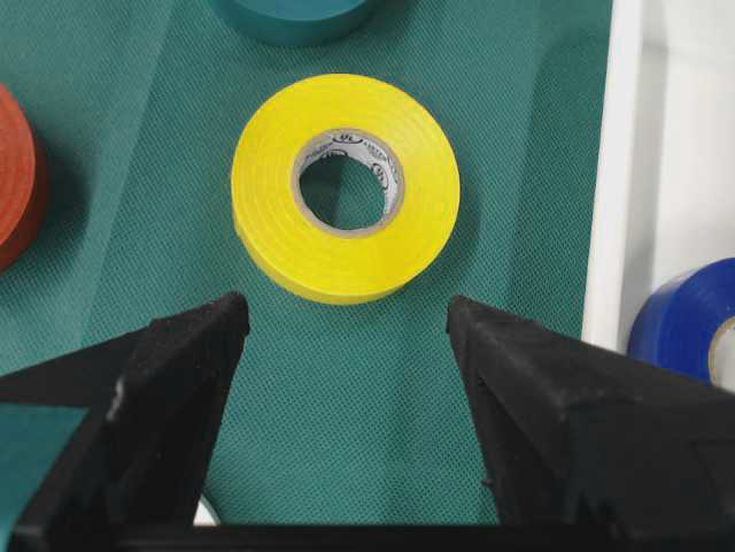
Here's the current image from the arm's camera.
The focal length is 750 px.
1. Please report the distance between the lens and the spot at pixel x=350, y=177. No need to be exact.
26 centimeters
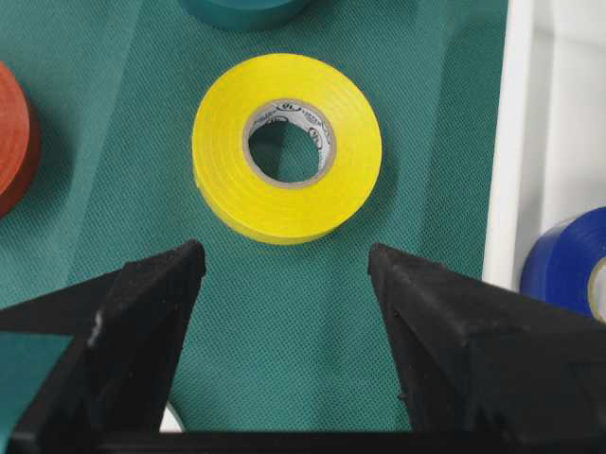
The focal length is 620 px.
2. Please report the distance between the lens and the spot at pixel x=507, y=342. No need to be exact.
9 centimeters
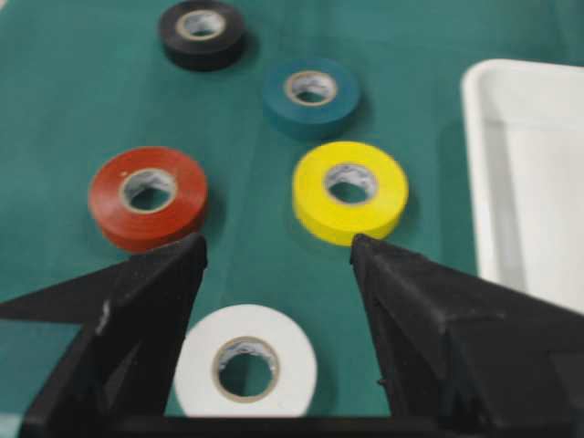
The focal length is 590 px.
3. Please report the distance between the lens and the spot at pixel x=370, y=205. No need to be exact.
38 centimeters
